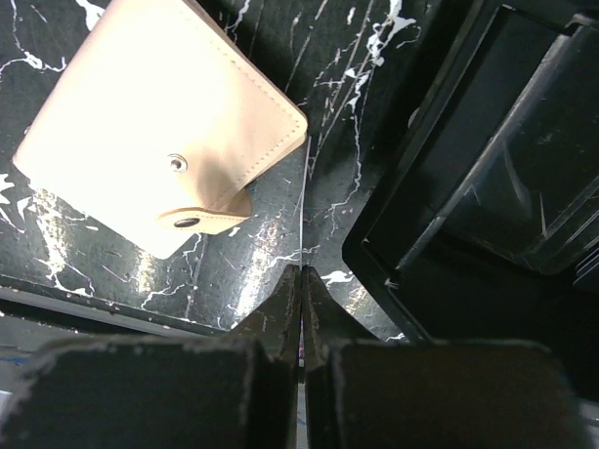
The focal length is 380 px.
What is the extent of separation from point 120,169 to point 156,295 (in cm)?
10.6

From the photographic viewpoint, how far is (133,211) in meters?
0.172

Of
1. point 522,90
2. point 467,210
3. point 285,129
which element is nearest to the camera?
point 522,90

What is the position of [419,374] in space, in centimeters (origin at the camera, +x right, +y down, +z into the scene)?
(1.0, 1.3, 3.2)

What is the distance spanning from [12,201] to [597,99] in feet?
0.859

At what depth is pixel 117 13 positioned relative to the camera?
0.124 metres

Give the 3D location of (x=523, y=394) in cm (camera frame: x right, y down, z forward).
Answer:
(1.9, 1.4, 3.1)

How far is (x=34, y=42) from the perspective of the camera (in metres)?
0.146

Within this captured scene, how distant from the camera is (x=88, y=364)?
0.033 metres

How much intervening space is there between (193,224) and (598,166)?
157 millimetres

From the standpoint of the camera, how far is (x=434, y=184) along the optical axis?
0.414ft

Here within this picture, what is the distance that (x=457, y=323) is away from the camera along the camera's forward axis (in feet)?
0.468

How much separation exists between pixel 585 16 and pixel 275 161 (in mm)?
106

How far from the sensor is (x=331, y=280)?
0.715 feet

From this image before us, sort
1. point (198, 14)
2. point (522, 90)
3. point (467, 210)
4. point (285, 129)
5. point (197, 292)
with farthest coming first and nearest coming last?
point (197, 292), point (467, 210), point (285, 129), point (198, 14), point (522, 90)

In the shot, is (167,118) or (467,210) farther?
(467,210)

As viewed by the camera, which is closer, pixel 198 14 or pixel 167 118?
pixel 198 14

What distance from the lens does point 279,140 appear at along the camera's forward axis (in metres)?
0.147

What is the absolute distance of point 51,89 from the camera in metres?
0.157

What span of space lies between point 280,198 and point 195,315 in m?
0.114

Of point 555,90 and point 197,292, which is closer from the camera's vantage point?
point 555,90

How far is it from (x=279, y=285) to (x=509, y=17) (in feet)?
0.319

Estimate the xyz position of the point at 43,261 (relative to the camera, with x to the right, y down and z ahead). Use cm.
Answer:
(-15.1, 2.2, 22.6)
